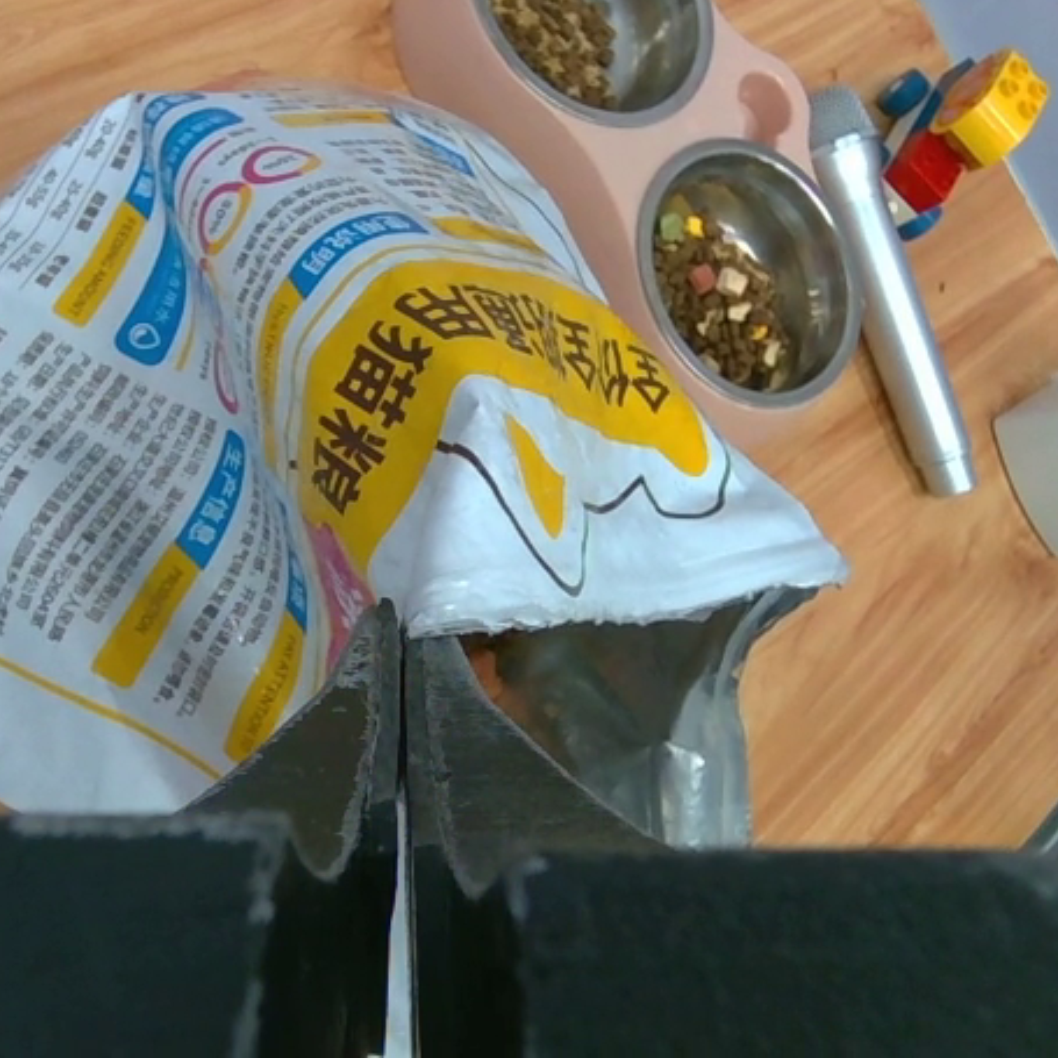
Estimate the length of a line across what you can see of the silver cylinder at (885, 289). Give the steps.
Physical size: about 23.1 cm
Edges: (825, 91), (949, 495)
Size in the image = sqrt((949 - 825)^2 + (495 - 91)^2) = 423 px
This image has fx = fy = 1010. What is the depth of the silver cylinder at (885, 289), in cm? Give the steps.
Distance = focal length * physical size / size in the image = 1010 * 23.1 / 423 = 55.2 cm
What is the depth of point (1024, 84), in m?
0.528
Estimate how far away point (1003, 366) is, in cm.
61.7
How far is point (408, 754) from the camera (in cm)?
9.6
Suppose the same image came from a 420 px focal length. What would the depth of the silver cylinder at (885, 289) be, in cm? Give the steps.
Distance = focal length * physical size / size in the image = 420 * 23.1 / 423 = 22.9 cm
